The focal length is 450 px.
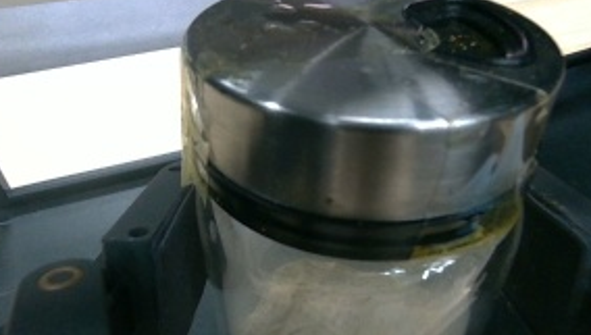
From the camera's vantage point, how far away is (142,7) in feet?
7.881

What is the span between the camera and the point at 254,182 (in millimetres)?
59

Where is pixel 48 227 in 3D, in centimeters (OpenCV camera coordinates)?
(-11.7, 2.9, 21.8)

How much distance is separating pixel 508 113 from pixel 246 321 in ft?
0.185

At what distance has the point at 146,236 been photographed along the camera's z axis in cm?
6.9

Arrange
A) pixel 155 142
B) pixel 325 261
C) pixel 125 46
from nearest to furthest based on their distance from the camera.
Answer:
pixel 325 261, pixel 155 142, pixel 125 46

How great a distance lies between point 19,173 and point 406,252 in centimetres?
27.0

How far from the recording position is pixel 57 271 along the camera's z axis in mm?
66

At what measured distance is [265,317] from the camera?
0.254 feet

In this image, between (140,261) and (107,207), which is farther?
(107,207)

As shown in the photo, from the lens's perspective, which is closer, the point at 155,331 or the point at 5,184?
the point at 155,331

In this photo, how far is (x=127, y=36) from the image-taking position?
2.105 meters

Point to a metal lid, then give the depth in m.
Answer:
(358, 215), 0.057 m

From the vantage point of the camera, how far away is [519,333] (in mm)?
168

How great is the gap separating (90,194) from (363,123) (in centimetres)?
21.8

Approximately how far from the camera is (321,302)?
0.068 m

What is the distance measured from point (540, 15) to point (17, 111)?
1.588 feet

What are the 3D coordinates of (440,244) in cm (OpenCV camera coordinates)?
(2.0, 1.0, 6.1)
